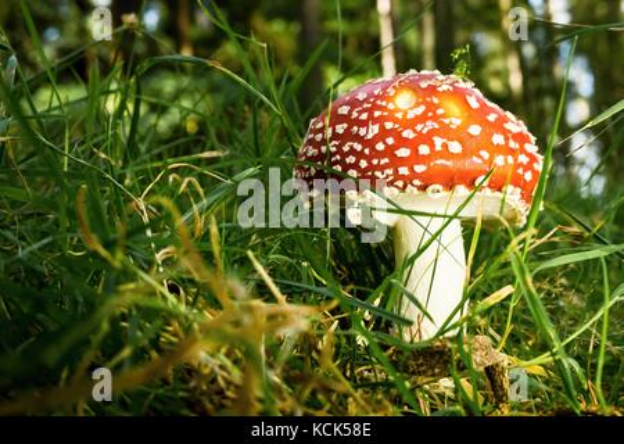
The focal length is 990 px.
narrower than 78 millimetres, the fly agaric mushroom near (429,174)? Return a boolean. False
